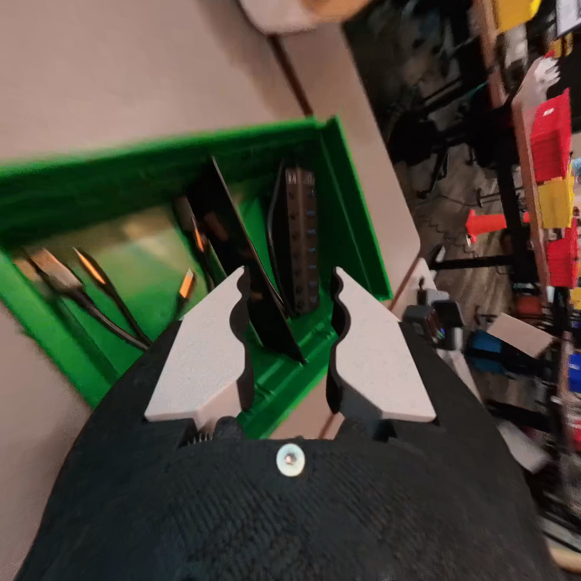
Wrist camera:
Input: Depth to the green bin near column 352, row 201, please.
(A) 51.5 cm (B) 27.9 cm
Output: (B) 27.9 cm
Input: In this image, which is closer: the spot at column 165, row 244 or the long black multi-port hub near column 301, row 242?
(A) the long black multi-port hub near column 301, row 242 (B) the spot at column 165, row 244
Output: (B) the spot at column 165, row 244
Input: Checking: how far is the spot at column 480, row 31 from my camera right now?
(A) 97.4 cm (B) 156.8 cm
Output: (A) 97.4 cm
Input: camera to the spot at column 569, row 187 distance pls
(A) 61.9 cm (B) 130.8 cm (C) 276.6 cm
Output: (B) 130.8 cm
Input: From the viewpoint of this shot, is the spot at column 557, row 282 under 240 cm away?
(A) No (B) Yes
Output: (B) Yes
